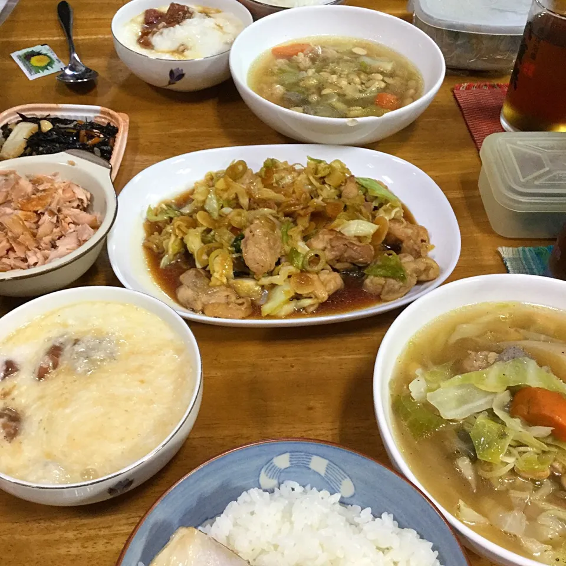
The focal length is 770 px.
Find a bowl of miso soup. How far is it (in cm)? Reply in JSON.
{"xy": [336, 73], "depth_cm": 71.2}
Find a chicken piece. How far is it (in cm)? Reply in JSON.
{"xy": [210, 296], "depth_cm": 53.7}
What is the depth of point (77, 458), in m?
0.443
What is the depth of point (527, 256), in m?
0.584
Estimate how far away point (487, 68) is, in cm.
74.4
